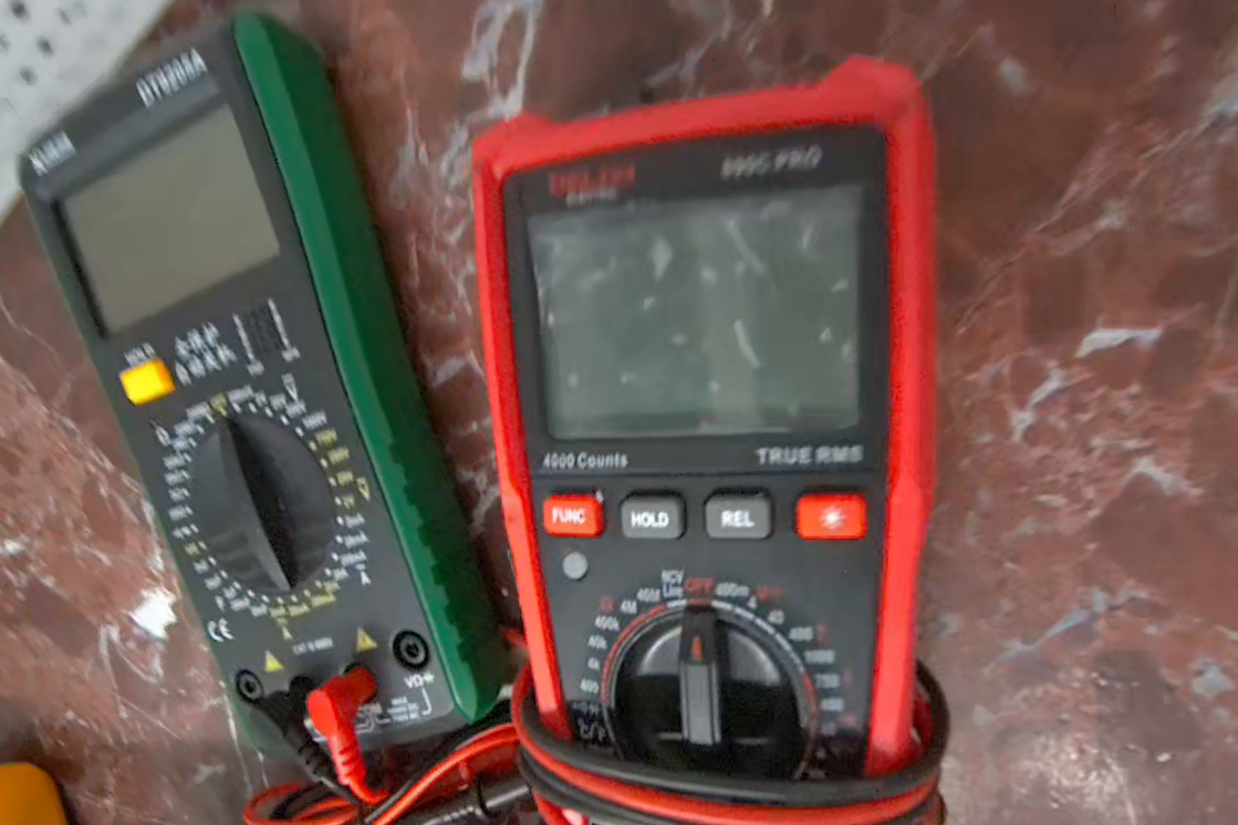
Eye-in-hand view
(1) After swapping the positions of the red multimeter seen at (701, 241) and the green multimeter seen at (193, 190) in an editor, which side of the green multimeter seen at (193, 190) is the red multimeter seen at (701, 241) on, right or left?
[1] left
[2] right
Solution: 1
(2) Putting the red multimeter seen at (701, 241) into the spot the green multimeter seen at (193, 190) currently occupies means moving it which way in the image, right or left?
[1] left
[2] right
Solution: 1
